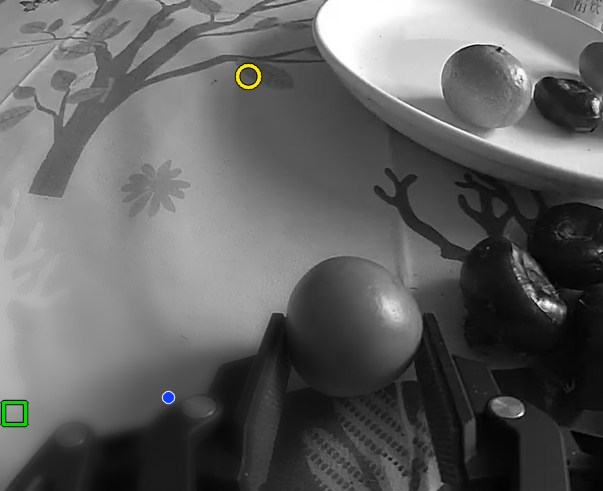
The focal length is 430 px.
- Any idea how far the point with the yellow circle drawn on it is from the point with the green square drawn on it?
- ~0.213 m
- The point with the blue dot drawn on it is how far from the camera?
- ~0.128 m
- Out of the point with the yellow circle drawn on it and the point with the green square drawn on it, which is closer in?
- The point with the green square drawn on it
